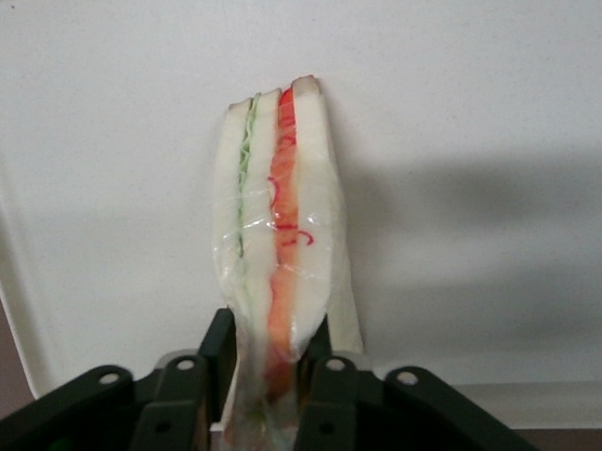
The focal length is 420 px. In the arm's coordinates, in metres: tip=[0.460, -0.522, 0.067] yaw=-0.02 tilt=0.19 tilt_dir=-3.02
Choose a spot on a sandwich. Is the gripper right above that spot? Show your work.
Sandwich: pixel (280, 213)
Spot straight below the gripper: (272, 331)
Error right in the picture ≈ 0.005 m
Error up in the picture ≈ 0.048 m
Picture right, in the arm's axes = (cos(yaw), sin(yaw)) = (cos(-0.02), sin(-0.02)) = (1.000, -0.020)
Picture up, in the arm's axes = (-sin(yaw), cos(yaw)) = (0.020, 1.000)
Move = error right * picture right + error up * picture up = 0.005 * (1.000, -0.020) + 0.048 * (0.020, 1.000) = (0.006, 0.048) m
Target = tip + move = (0.460, -0.522) + (0.006, 0.048) = (0.466, -0.474) m
Distance to move = sqrt(0.006^2 + 0.048^2) = 0.048 m
Lined up (within 0.02 m)? 0.048 >= 0.02, so no
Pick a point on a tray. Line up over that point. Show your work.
Tray: pixel (496, 62)
Spot straight below the gripper: (272, 331)
Error right in the picture ≈ 0.090 m
Error up in the picture ≈ 0.105 m
Picture right, in the arm's axes = (cos(yaw), sin(yaw)) = (cos(-0.02), sin(-0.02)) = (1.000, -0.020)
Picture up, in the arm's axes = (-sin(yaw), cos(yaw)) = (0.020, 1.000)
Move = error right * picture right + error up * picture up = 0.090 * (1.000, -0.020) + 0.105 * (0.020, 1.000) = (0.092, 0.103) m
Target = tip + move = (0.460, -0.522) + (0.092, 0.103) = (0.552, -0.419) m
Distance to move = sqrt(0.092^2 + 0.103^2) = 0.138 m
Lined up before moving (within 0.02 m)? 0.138 >= 0.02, so no
